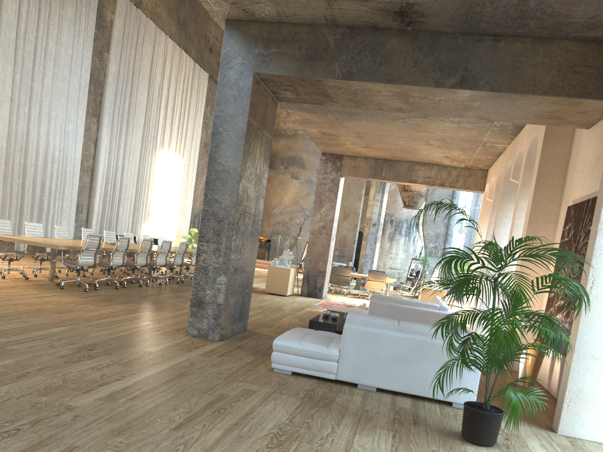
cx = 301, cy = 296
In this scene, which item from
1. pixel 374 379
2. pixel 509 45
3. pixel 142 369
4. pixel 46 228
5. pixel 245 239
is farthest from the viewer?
pixel 46 228

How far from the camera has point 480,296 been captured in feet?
37.1

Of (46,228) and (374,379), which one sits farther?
(46,228)

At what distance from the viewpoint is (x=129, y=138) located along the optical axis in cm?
1875

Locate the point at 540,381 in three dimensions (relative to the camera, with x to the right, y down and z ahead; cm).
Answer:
(311, 112, 674)

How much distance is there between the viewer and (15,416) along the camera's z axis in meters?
3.25

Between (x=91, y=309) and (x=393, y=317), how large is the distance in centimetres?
455

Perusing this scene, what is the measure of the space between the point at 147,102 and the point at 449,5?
16.8m

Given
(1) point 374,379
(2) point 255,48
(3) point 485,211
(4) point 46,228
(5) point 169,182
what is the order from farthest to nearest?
(5) point 169,182, (4) point 46,228, (3) point 485,211, (2) point 255,48, (1) point 374,379

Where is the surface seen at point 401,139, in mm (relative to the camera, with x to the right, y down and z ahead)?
(2112, -3307, 10951)

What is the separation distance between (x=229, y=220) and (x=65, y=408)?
11.0ft

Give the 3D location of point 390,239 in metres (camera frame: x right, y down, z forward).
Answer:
(4.59, -2.92, 26.64)

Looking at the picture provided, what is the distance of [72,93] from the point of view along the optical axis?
1544 centimetres

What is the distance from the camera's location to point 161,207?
21936mm

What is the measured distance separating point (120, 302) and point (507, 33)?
258 inches

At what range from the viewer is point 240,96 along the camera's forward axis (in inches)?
243

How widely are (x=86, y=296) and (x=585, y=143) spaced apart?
759 centimetres

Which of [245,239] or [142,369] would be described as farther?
[245,239]

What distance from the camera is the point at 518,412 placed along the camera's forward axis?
3.64m

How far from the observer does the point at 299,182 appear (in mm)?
27474

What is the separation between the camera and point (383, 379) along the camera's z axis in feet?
16.7

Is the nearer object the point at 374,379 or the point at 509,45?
the point at 374,379

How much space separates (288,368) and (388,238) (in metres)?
22.2
